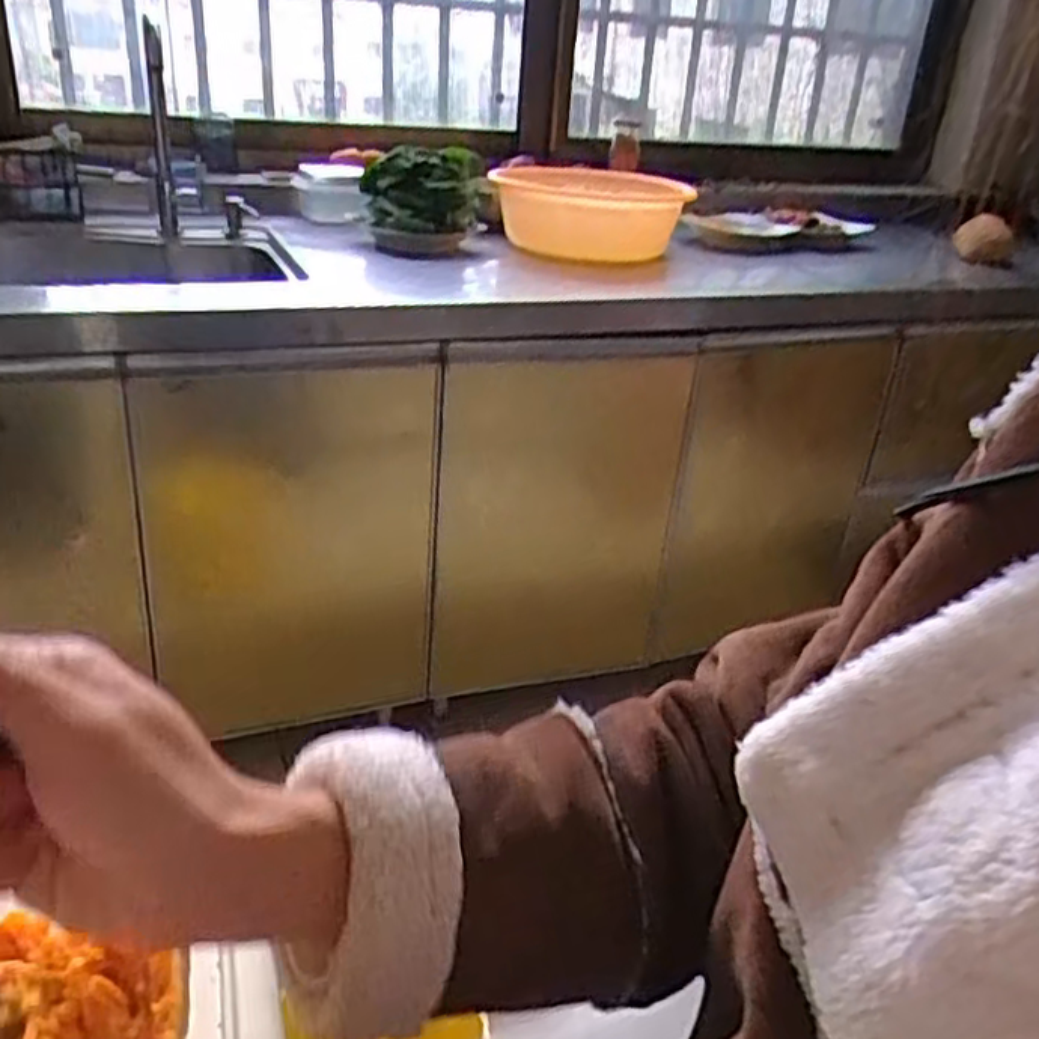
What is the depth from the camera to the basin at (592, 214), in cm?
153.2
